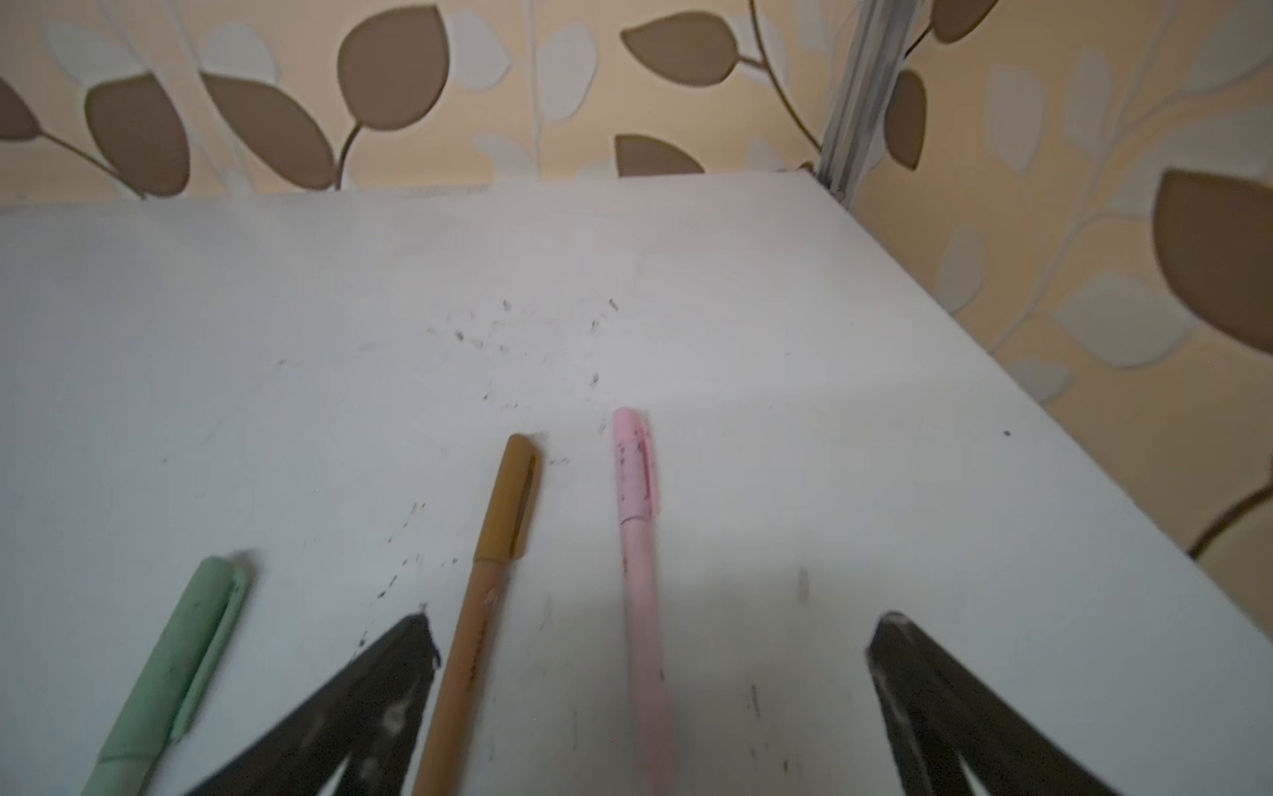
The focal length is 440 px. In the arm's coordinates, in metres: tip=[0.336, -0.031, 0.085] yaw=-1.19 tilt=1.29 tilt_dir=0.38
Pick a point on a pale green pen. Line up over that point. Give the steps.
Pale green pen: at (156, 714)
Spot straight below the gripper: (644, 736)
Error right in the image ≈ -0.157 m
Error up in the image ≈ 0.001 m
Image right, in the arm's axes = (cos(yaw), sin(yaw)) = (cos(-1.19), sin(-1.19)) = (0.372, -0.928)
Image up, in the arm's axes = (-sin(yaw), cos(yaw)) = (0.928, 0.372)
Move = error right * image right + error up * image up = -0.157 * (0.372, -0.928) + 0.001 * (0.928, 0.372) = (-0.057, 0.146) m
New position = tip + move = (0.336, -0.031) + (-0.057, 0.146) = (0.279, 0.115) m
Distance to move = sqrt((-0.057)^2 + 0.146^2) = 0.157 m
Already lined up (within 0.02 m)? 0.157 >= 0.02, so no
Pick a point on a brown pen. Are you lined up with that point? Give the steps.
Brown pen: at (501, 542)
Spot straight below the gripper: (644, 736)
Error right in the image ≈ -0.059 m
Error up in the image ≈ 0.057 m
Image right, in the arm's axes = (cos(yaw), sin(yaw)) = (cos(-1.19), sin(-1.19)) = (0.372, -0.928)
Image up, in the arm's axes = (-sin(yaw), cos(yaw)) = (0.928, 0.372)
Move = error right * image right + error up * image up = -0.059 * (0.372, -0.928) + 0.057 * (0.928, 0.372) = (0.031, 0.076) m
New position = tip + move = (0.336, -0.031) + (0.031, 0.076) = (0.367, 0.045) m
Distance to move = sqrt(0.031^2 + 0.076^2) = 0.082 m
Lined up (within 0.02 m)? 0.082 >= 0.02, so no
